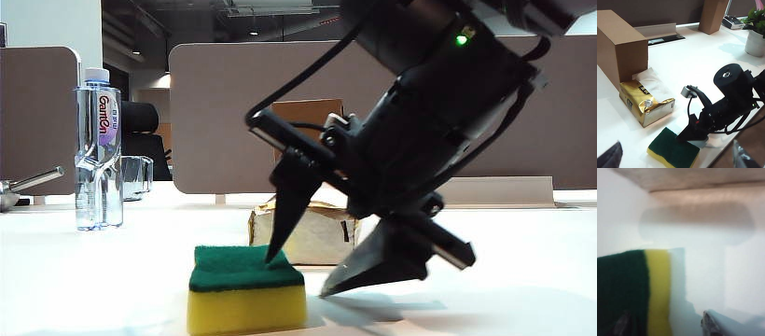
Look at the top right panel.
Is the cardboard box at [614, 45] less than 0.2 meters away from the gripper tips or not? No.
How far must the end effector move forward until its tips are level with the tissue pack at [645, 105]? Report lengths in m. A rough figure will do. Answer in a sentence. Measured along the approach axis, the fingertips are short of the tissue pack at [645, 105] by 0.27 meters.
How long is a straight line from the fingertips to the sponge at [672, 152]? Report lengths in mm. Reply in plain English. Straight-line range from the fingertips to the sponge at [672, 152]: 292 millimeters.
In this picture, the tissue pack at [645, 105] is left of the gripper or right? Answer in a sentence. To bring the tool in line with the tissue pack at [645, 105], nudge it left.
